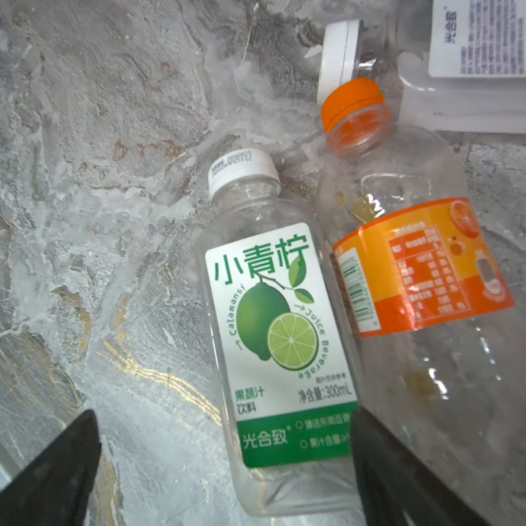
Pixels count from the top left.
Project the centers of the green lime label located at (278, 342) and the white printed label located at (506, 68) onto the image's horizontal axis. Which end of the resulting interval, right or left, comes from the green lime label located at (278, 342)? left
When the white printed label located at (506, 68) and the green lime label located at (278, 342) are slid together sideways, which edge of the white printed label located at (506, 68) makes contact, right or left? left
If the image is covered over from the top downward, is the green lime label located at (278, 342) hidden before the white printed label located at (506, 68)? no
